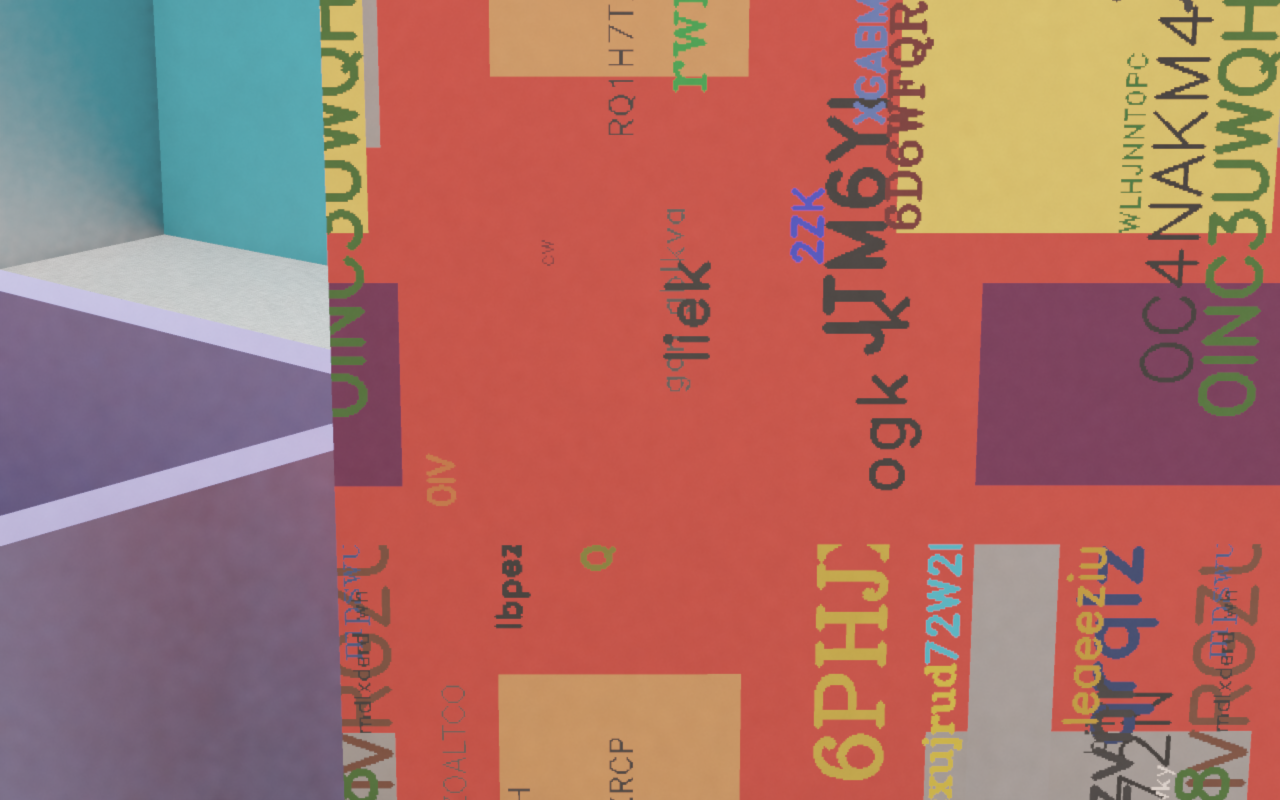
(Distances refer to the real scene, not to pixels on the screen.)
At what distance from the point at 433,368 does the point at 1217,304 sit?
0.117 m

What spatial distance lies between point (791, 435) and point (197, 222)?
4408mm

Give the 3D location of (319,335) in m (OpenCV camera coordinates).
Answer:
(-0.495, -0.100, 4.049)

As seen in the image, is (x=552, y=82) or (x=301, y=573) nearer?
(x=552, y=82)

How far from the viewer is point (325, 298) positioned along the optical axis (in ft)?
14.071

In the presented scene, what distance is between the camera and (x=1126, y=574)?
401 mm

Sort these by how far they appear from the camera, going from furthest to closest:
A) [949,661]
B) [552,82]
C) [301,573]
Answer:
1. [301,573]
2. [949,661]
3. [552,82]

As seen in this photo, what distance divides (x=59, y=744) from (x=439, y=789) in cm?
7.2

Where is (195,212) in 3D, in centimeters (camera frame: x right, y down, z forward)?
(-79.9, -33.7, 471.1)

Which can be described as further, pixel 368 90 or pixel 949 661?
pixel 949 661

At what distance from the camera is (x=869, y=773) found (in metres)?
0.409

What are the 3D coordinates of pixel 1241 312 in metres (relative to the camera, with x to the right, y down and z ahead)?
(0.090, -0.013, 0.390)

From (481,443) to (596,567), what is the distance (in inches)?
1.03

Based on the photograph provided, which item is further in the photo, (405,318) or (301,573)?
(301,573)

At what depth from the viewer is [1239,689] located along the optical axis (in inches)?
15.99

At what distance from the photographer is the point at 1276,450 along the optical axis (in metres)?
0.396

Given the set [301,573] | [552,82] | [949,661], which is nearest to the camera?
[552,82]

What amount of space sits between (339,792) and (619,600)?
0.371 ft

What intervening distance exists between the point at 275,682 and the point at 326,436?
0.046 m

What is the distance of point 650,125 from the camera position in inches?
15.03

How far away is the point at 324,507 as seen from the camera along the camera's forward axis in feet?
1.559

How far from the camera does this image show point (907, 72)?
1.247ft

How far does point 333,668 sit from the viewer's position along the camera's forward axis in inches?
19.06
